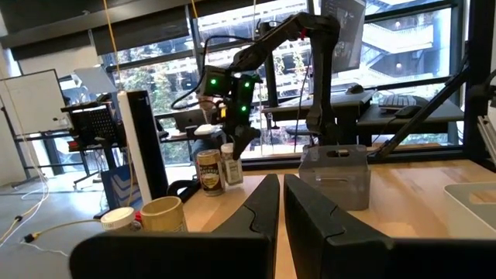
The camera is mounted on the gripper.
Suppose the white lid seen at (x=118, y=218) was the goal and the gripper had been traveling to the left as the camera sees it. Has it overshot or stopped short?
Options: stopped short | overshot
stopped short
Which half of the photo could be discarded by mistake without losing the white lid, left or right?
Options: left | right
right
